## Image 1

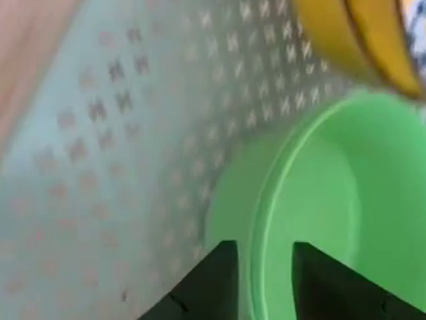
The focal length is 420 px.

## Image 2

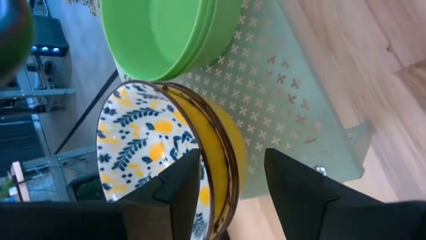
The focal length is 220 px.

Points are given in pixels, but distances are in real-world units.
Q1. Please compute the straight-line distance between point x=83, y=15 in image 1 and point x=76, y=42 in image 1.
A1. ~1.0 cm.

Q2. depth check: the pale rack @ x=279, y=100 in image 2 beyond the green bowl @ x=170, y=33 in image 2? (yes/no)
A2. No.

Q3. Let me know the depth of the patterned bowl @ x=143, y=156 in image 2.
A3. ~18.7 cm.

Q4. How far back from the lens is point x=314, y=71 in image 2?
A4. ~14.4 cm.

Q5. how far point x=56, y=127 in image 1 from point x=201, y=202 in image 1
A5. ~6.6 cm.

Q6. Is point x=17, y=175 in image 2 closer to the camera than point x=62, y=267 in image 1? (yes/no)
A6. No.

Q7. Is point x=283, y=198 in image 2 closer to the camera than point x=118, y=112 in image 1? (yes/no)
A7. Yes.

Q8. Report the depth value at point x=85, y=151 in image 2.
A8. ~281.7 cm.

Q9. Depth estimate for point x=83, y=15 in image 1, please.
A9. ~14.8 cm.

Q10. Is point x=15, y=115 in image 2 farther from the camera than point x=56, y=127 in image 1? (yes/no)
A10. Yes.

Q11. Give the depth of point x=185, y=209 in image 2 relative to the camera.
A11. ~7.6 cm.

